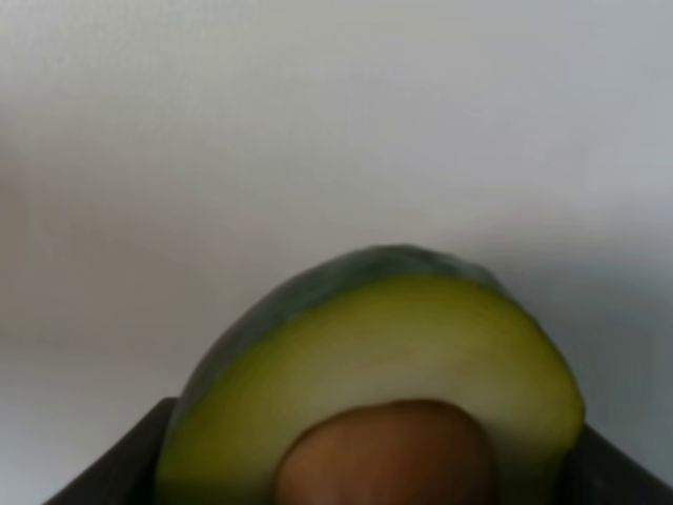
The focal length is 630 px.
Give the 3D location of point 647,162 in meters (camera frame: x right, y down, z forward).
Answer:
(0.052, -0.016, 0.107)

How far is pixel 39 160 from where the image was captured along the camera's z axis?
12.0 centimetres

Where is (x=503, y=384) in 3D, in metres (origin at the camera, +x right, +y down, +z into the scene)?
(0.023, 0.017, 0.087)

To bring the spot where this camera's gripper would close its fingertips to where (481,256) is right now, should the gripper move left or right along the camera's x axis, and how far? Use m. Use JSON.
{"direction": "right", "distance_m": 0.022}

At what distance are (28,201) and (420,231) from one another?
0.247 feet

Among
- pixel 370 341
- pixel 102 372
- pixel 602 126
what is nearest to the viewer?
pixel 370 341

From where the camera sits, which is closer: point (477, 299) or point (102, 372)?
point (477, 299)

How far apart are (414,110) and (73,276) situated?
75 mm

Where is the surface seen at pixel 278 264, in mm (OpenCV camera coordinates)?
(-11, 1, 122)

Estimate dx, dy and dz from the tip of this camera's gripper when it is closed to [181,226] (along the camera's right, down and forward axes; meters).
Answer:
(-0.034, -0.036, 0.002)

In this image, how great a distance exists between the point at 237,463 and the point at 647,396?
0.081m

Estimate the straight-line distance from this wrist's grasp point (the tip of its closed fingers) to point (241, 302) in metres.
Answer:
0.032

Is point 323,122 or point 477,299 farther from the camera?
point 323,122

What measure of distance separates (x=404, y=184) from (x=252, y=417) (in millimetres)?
51

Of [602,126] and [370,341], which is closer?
[370,341]

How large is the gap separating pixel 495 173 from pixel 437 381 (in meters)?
0.043

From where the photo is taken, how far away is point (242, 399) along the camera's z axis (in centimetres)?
8.2

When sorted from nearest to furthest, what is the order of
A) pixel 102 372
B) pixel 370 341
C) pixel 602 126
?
pixel 370 341 < pixel 602 126 < pixel 102 372

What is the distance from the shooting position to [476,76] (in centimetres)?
10.5

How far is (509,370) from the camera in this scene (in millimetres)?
87

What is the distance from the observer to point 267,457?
8.5cm

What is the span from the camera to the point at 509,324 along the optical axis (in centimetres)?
8.5

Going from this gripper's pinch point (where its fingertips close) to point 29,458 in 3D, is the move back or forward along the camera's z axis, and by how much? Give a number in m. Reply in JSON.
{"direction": "forward", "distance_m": 0.025}

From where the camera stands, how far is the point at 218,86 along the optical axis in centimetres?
11.1

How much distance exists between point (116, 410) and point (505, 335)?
6.5cm

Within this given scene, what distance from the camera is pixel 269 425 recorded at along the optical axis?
0.274 feet

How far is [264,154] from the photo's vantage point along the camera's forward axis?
0.114 meters
